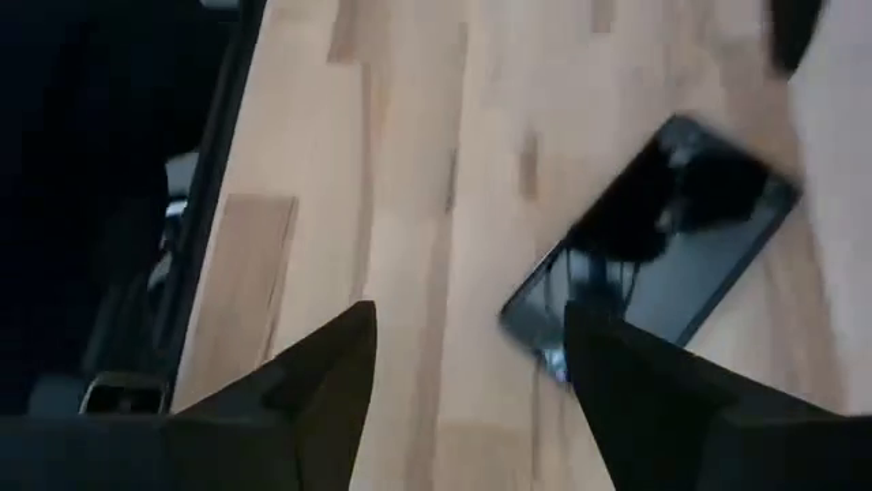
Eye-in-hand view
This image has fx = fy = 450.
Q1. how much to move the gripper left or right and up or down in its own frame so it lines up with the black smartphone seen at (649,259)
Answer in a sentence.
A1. The gripper should go 9.6 centimetres right and 2.8 centimetres down.

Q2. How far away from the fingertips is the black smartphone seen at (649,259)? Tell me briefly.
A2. About 14.8 centimetres straight-line.

